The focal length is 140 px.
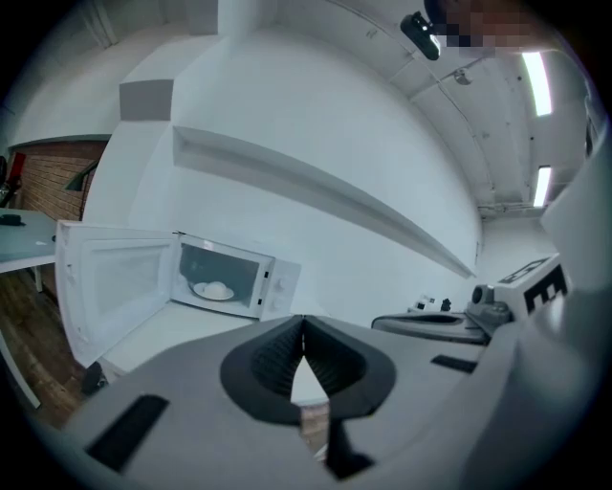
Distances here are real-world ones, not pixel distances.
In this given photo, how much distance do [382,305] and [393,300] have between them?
0.139m

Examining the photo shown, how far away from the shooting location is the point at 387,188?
84.6 cm

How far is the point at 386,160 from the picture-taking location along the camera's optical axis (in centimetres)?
84.5

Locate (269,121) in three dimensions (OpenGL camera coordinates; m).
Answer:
(-0.184, 0.608, -0.572)

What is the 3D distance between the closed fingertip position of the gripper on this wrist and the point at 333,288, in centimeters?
84.4

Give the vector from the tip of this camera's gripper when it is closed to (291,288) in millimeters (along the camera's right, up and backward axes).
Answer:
(-62, -103, -383)

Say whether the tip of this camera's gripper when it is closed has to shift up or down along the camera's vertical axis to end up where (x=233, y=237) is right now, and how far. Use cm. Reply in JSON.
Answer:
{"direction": "up", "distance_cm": 8.6}

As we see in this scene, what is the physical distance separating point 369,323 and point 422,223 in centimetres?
94.3

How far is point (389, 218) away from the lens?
3.415ft

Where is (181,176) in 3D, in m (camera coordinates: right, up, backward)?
(-0.668, 0.361, -0.584)

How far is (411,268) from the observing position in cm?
119.5

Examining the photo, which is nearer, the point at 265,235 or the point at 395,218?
the point at 265,235

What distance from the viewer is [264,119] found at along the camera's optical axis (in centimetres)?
56.4

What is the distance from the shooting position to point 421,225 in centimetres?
100.7

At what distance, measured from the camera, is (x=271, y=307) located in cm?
47.3

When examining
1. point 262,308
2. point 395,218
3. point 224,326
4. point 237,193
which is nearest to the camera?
point 224,326

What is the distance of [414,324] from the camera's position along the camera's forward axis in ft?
0.326

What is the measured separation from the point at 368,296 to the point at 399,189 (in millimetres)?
815

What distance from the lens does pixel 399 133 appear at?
3.000 feet

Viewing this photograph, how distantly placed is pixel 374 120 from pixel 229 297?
1.404 meters

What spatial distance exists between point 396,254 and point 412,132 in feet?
3.965

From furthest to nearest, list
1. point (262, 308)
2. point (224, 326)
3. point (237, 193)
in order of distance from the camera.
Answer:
point (237, 193) > point (262, 308) > point (224, 326)

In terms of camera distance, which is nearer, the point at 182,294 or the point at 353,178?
the point at 182,294

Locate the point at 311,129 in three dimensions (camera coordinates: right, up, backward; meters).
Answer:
(0.025, 0.608, -0.648)

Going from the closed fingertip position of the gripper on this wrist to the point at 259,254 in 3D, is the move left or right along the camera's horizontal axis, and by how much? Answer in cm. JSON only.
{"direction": "left", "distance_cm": 16.6}

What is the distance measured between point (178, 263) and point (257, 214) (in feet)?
1.465
